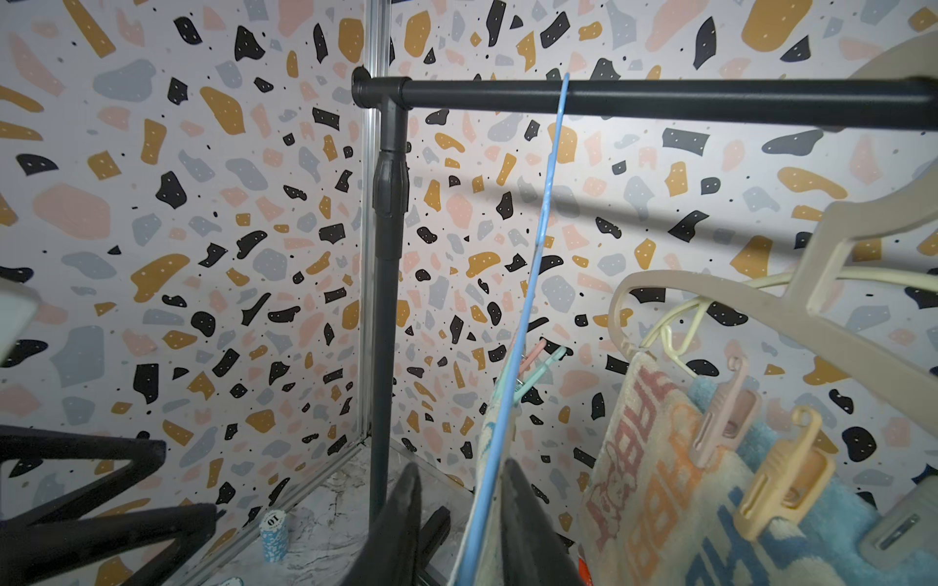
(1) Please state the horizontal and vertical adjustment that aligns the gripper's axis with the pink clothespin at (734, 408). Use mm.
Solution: The sideways and vertical offset from the gripper's axis to the pink clothespin at (734, 408) is 184 millimetres to the right and 78 millimetres down.
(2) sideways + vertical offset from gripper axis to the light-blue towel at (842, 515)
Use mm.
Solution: The in-plane displacement from the gripper axis to the light-blue towel at (842, 515) amounts to 223 millimetres to the right and 109 millimetres down.
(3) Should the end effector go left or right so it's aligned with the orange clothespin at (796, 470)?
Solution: Right.
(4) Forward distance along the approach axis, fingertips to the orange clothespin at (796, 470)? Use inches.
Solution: 1.9 inches or so.
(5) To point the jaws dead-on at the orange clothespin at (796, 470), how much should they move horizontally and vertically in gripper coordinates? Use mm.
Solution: It's 168 millimetres to the right and 62 millimetres down.
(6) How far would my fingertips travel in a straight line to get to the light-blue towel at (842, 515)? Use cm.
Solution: I estimate 25.5 centimetres.
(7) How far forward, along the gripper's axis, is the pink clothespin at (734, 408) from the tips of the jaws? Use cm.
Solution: 10.5 centimetres along the approach axis.
